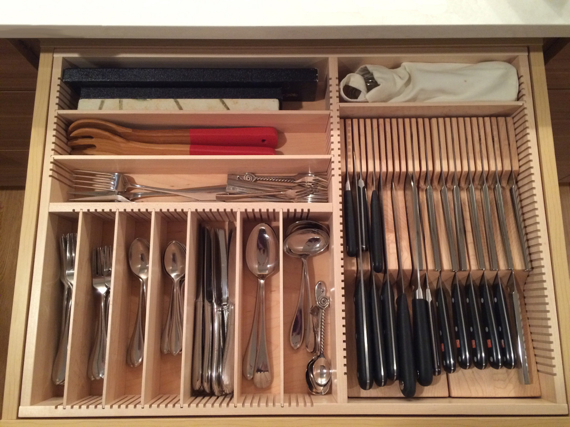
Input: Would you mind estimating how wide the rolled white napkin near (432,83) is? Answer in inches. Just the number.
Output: 2.0
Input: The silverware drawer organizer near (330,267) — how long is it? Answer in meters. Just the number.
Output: 0.692
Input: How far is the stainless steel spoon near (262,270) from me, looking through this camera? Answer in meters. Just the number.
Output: 0.757
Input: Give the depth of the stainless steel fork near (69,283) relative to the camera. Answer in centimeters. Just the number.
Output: 72.5
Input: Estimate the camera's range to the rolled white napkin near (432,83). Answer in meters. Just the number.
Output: 0.748
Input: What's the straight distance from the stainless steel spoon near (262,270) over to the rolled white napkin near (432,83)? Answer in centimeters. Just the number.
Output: 35.4
